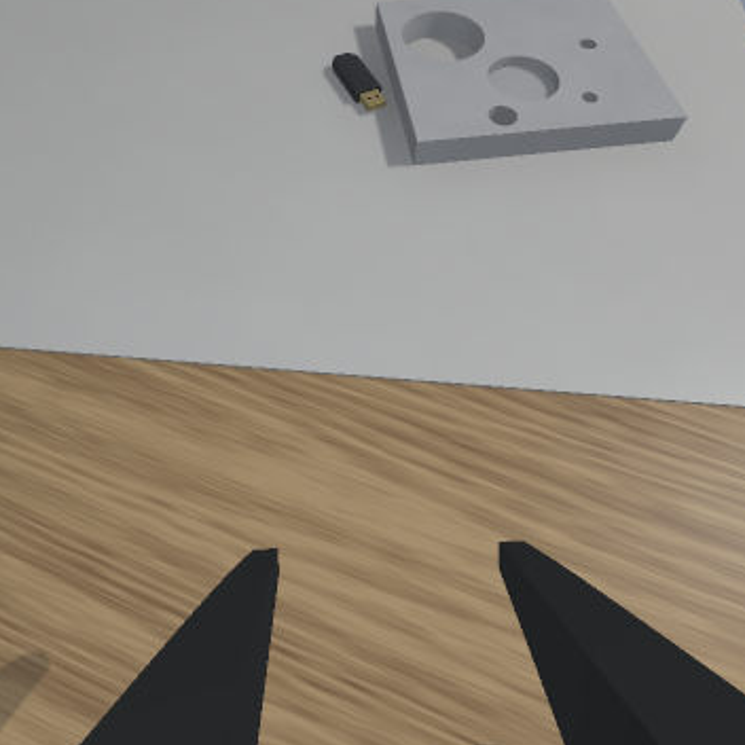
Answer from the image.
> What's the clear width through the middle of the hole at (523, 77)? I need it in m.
0.042 metres
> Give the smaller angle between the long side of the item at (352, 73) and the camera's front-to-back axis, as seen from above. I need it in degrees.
31 degrees
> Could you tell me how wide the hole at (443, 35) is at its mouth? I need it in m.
0.053 metres
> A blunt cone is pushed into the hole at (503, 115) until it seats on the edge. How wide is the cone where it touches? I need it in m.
0.017 metres
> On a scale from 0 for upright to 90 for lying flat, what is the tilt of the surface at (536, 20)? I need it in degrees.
90 degrees
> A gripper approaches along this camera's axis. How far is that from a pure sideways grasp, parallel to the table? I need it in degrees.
65 degrees
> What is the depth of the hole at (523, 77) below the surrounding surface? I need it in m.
0.007 metres
